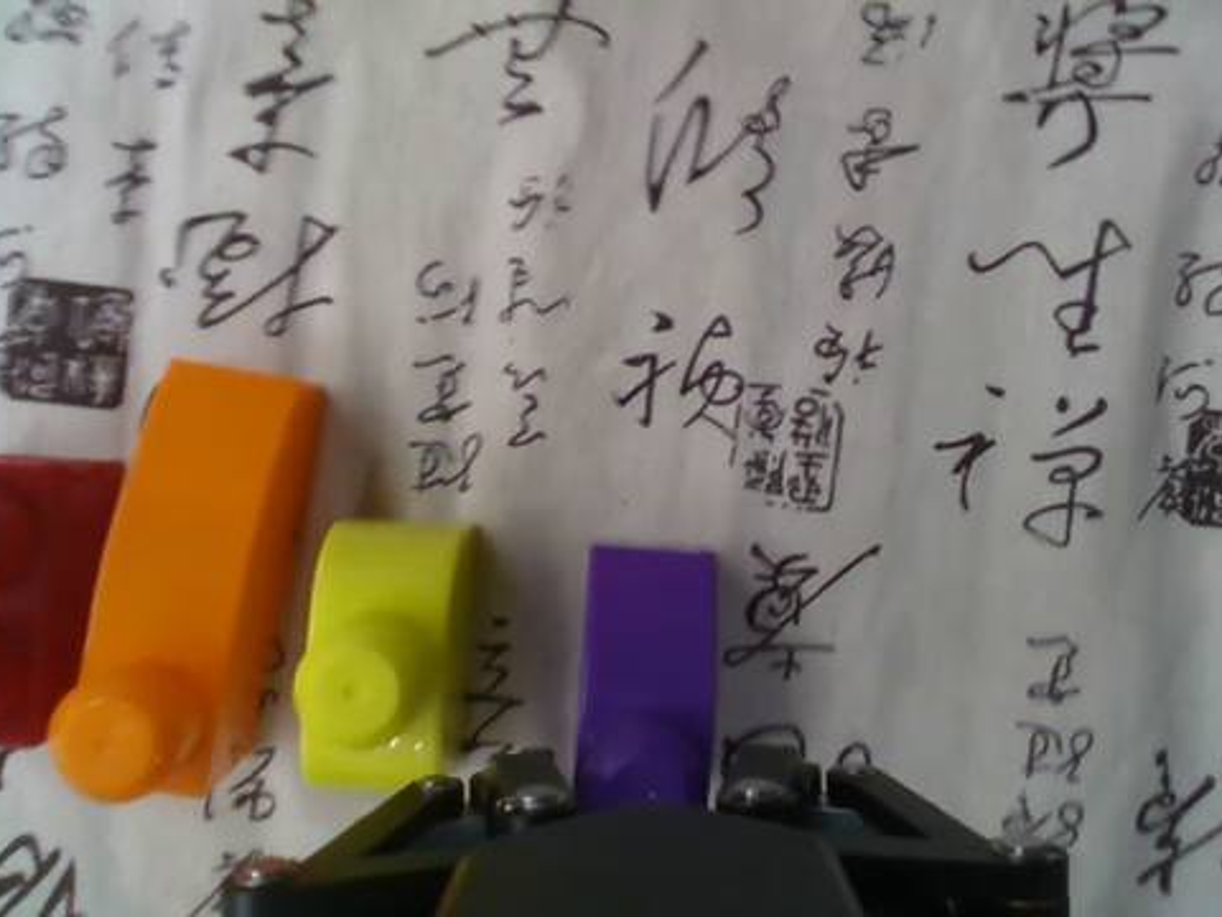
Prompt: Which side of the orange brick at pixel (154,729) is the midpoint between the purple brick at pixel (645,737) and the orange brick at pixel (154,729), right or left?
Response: right

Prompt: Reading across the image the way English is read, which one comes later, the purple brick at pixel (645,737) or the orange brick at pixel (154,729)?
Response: the purple brick

